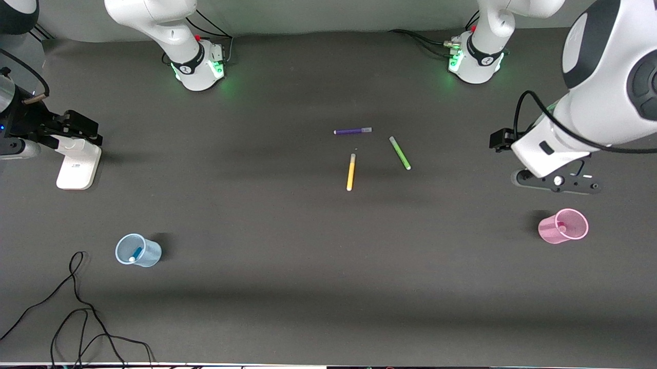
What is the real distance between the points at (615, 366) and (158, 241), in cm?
135.6
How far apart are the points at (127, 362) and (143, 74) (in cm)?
101.2
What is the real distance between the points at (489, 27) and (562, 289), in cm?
80.4
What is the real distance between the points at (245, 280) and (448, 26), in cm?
120.6
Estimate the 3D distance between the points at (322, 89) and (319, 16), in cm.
29.3
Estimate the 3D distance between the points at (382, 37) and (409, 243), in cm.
81.4
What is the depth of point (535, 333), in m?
0.932
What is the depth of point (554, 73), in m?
1.228
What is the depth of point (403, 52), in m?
1.291
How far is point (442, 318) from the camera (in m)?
0.957
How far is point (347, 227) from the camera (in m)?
1.062
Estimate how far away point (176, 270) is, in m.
1.029
